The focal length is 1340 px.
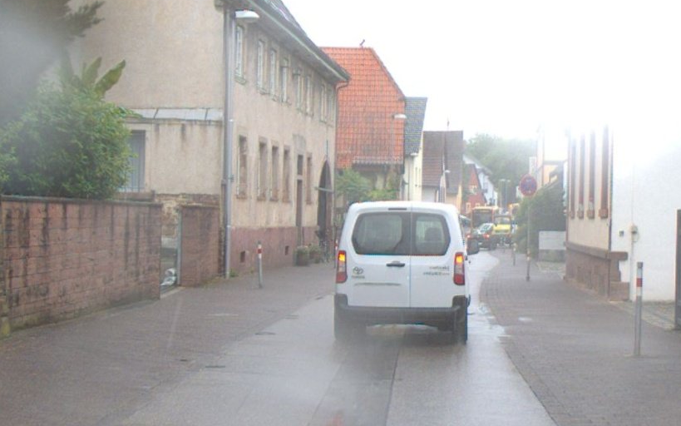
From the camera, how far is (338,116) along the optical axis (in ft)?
179

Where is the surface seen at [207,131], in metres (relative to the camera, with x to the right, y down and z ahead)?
(-3.32, -1.95, 33.73)

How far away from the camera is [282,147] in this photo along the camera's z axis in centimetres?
4167

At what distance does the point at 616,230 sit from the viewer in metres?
27.2

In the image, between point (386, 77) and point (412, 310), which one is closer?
point (412, 310)

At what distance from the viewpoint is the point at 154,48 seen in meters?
34.1

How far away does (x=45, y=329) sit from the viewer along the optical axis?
16.4 m

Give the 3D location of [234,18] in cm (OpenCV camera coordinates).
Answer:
(-260, -457, 3339)

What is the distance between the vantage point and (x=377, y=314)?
17012mm

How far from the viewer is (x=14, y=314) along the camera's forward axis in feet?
49.7

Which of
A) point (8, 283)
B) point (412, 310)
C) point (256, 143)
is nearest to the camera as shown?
point (8, 283)

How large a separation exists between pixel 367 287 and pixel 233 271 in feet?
57.4

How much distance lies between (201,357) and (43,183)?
15.7ft

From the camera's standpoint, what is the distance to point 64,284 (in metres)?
17.5

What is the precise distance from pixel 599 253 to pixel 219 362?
54.3 feet

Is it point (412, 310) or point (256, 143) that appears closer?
point (412, 310)

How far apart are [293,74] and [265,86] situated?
4.51 metres

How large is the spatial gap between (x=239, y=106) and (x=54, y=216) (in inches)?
735

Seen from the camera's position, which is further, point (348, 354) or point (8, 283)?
point (348, 354)

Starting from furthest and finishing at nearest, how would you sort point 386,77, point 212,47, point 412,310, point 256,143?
point 386,77 → point 256,143 → point 212,47 → point 412,310

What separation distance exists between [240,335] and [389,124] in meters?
48.9

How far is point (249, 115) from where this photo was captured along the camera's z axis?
120 ft

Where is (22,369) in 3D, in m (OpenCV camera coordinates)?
(-2.90, 1.37, 12.45)
